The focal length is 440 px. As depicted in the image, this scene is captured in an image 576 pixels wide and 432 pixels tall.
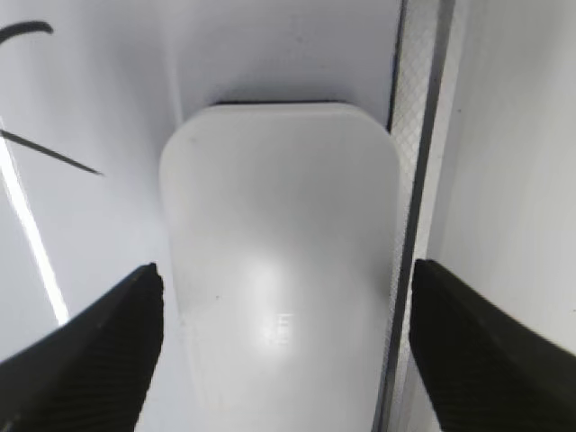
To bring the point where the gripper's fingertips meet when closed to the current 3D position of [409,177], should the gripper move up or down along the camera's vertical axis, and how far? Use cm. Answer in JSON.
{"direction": "up", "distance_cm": 3.3}

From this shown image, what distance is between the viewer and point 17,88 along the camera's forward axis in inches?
5.41

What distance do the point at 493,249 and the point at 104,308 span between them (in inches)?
5.87

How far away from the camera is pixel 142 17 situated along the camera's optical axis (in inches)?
5.04

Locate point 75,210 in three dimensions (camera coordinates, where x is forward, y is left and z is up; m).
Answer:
(0.160, 0.077, -0.004)

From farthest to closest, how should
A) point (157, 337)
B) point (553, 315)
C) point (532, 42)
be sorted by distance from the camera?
point (553, 315) > point (532, 42) > point (157, 337)

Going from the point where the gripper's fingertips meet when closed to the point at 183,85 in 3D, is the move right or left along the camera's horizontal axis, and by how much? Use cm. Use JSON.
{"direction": "left", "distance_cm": 3.2}

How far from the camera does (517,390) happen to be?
0.227 ft

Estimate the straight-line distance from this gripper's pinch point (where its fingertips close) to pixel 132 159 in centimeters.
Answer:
7.1

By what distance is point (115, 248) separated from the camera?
0.553 ft

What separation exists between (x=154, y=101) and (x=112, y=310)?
73 millimetres

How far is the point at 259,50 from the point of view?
13.3cm

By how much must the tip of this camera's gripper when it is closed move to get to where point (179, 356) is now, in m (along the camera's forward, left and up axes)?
(0.077, 0.048, -0.045)

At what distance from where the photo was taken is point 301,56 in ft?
0.441

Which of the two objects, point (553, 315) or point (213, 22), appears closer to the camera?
point (213, 22)

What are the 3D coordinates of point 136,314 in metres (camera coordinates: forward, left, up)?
(0.100, 0.034, -0.026)

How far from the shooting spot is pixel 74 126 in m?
0.144

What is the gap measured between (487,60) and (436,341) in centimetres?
9.1

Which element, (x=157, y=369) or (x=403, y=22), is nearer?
(x=403, y=22)

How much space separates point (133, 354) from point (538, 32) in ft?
0.481

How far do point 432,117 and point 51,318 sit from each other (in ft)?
0.555

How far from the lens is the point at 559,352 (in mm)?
77

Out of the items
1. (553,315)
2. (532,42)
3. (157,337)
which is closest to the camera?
(157,337)

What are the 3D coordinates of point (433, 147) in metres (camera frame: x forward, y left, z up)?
(0.156, -0.050, 0.018)

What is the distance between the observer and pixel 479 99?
0.486 feet

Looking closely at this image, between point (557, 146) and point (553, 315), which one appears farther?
point (553, 315)

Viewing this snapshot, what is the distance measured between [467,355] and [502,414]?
1.5cm
